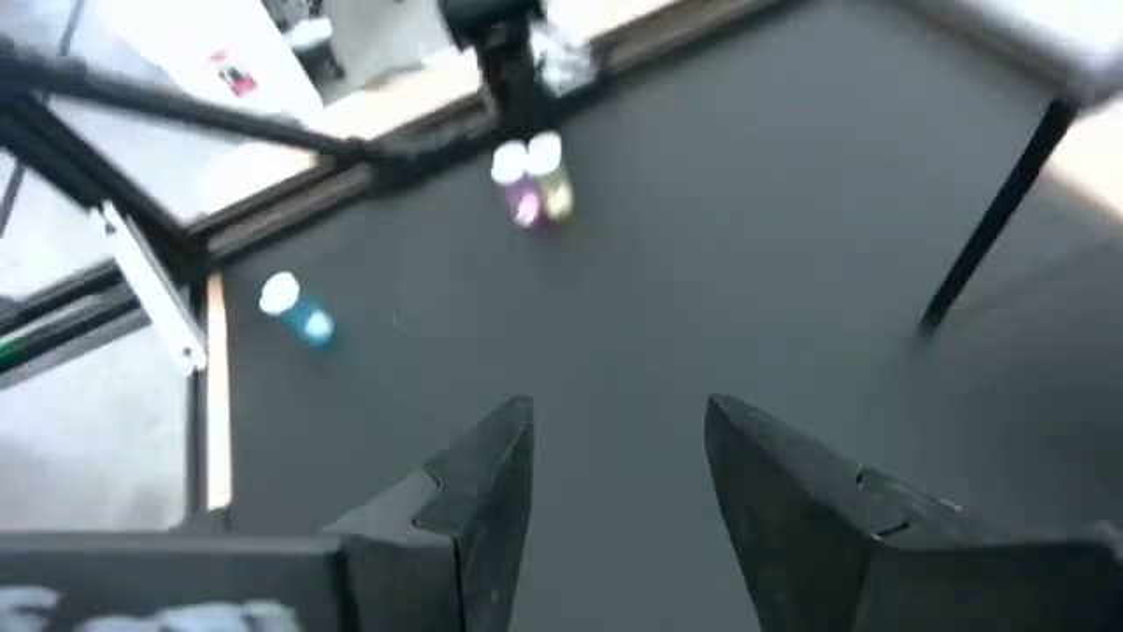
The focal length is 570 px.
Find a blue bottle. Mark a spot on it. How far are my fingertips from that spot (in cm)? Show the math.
Where the fingertips would meet: pixel (619, 415), depth ≈ 10.9 cm
Blue bottle: pixel (286, 304), depth ≈ 42.7 cm
Forward = object depth − fingertip depth = 42.7 − 10.9 = 31.8 cm
Right of the fingertips ≈ -22.0 cm
Down from the fingertips ≈ -2.9 cm
Straight-line distance = √(forward² + right² + down²) = √(31.8² + (-22.0)² + (-2.9)²) = 38.8 cm
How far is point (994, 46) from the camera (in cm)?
47.0
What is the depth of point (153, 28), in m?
1.80
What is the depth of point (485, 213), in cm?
51.4
